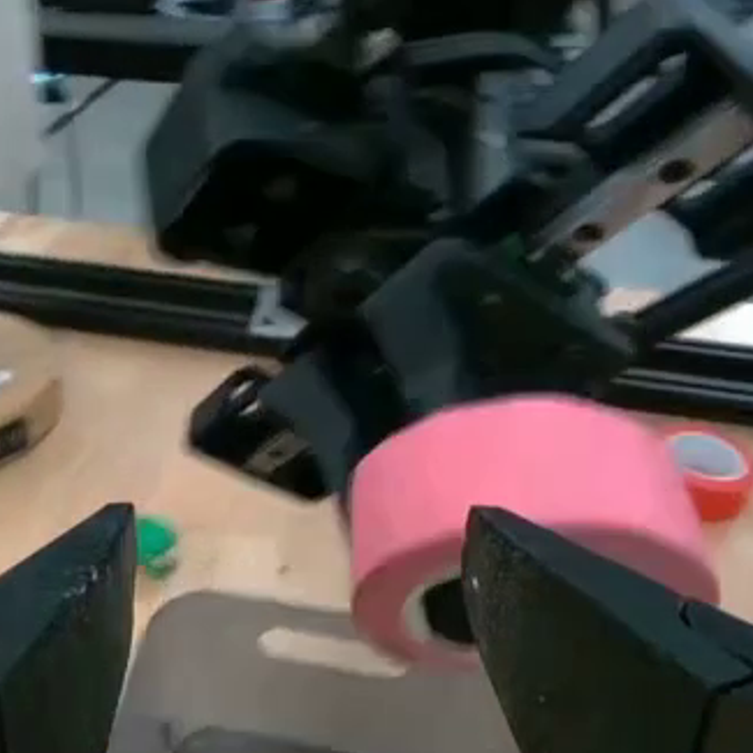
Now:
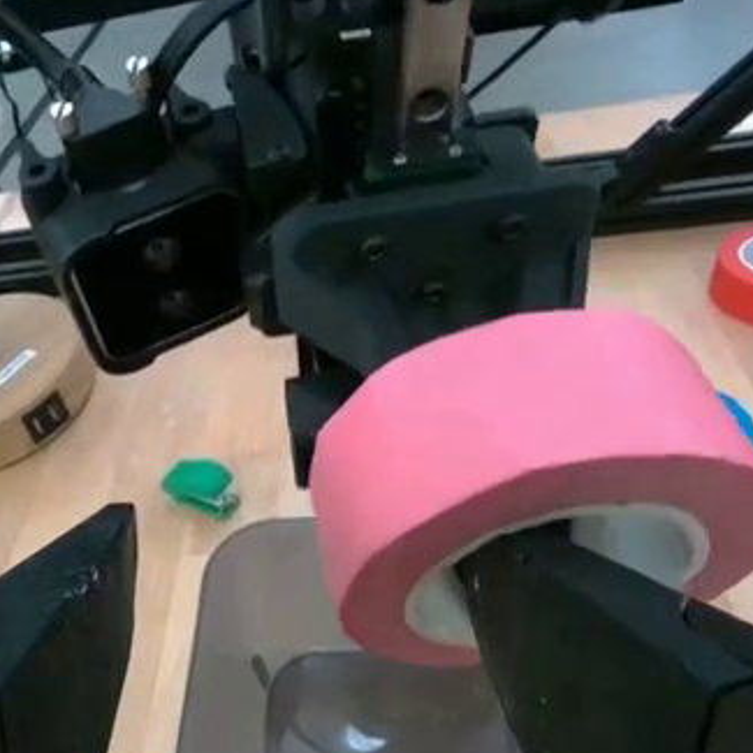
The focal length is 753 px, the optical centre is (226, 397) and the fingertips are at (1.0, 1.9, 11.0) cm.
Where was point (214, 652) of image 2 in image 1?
[131, 712]
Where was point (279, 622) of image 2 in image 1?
[196, 691]
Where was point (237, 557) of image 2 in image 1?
[169, 623]
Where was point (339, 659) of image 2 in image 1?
[241, 737]
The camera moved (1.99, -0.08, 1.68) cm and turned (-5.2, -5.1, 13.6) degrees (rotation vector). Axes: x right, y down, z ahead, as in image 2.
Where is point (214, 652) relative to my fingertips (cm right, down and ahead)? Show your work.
In image 1: (131, 712)
Lens distortion: small
With the camera's turn undone = (131, 712) rotated by (5.2, 5.1, -13.6) degrees = (266, 639)
Parallax in x = 266 - 214 = 52 px
Pixels from centre = 266 - 226 = 40 px
Depth = (focal length × move right - pixels from centre × move ahead) / parallax = (753 × 1.99 - 40 × 1.68) / 52 = (1498.47 - 67.2) / 52 = 1431.27 / 52 = 27.5 cm
Right of the camera = (x - centre x) × depth / focal length = (214 - 226) × 27.5 / 753 = -0.4 cm
Down from the camera = (y - centre y) × depth / focal length = (652 - 397) × 27.5 / 753 = 9.3 cm
From the fingertips = (right, down, depth) - fingertips = (-0.4, 9.3, 27.5) - (1.0, 1.9, 11.0) = (-1.4, 7.4, 16.5) cm
If I closed now, would that point be between the fingertips? no
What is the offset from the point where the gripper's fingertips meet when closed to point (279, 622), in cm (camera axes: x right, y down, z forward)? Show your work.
In image 1: (196, 691)
Lens distortion: small
With the camera's turn undone = (196, 691) rotated by (5.2, 5.1, -13.6) degrees = (323, 607)
Parallax in x = 323 - 279 = 44 px
Pixels from centre = 323 - 226 = 97 px
Depth = (focal length × move right - pixels from centre × move ahead) / parallax = (753 × 1.99 - 97 × 1.68) / 44 = (1498.47 - 162.96) / 44 = 1335.51 / 44 = 30.4 cm
Right of the camera = (x - centre x) × depth / focal length = (279 - 226) × 30.4 / 753 = 2.1 cm
Down from the camera = (y - centre y) × depth / focal length = (622 - 397) × 30.4 / 753 = 9.1 cm
From the fingertips = (right, down, depth) - fingertips = (2.1, 9.1, 30.4) - (1.0, 1.9, 11.0) = (1.1, 7.2, 19.4) cm
If I closed now, would that point be between the fingertips? no
